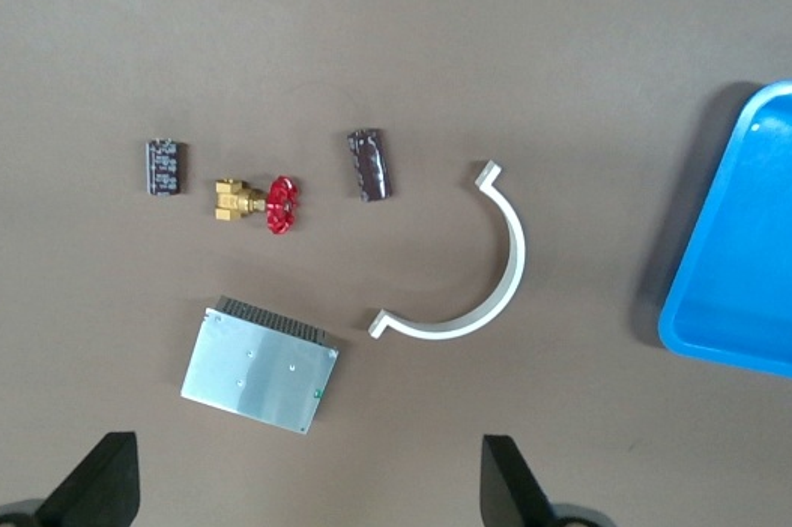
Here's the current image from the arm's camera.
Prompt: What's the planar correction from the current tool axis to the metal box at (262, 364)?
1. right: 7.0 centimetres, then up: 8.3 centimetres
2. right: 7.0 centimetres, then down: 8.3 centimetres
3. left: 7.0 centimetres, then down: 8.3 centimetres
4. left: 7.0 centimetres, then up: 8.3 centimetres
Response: 3. left: 7.0 centimetres, then down: 8.3 centimetres

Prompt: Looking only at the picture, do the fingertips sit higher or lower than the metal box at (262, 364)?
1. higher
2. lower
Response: 2. lower

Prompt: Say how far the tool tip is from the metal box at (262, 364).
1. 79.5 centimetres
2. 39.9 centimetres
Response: 2. 39.9 centimetres

